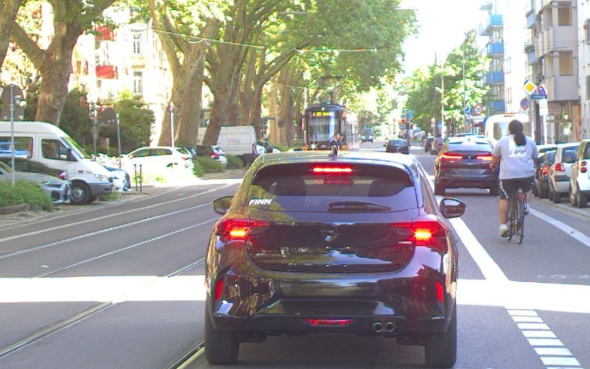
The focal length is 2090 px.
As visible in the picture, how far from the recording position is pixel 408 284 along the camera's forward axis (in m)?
13.3

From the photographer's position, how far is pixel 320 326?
13.2 m

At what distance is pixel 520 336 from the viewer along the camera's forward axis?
53.9 feet

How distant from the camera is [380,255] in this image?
522 inches

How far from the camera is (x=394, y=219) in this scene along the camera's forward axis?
13332 mm

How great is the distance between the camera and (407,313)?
43.5ft

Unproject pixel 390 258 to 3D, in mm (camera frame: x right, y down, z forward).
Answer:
(601, 469, 13233)

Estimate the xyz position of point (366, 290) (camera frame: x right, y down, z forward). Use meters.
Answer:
(0.45, 0.67, 13.16)

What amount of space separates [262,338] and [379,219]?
3.86ft

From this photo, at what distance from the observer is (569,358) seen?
14.8 m

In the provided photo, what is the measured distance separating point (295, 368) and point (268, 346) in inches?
8.8

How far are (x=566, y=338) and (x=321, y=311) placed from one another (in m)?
3.71

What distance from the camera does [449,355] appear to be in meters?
13.6

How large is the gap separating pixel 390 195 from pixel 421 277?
2.01 ft

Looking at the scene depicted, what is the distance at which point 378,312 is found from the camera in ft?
43.3

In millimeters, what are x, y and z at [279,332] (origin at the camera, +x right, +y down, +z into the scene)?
(-100, 935, 13311)
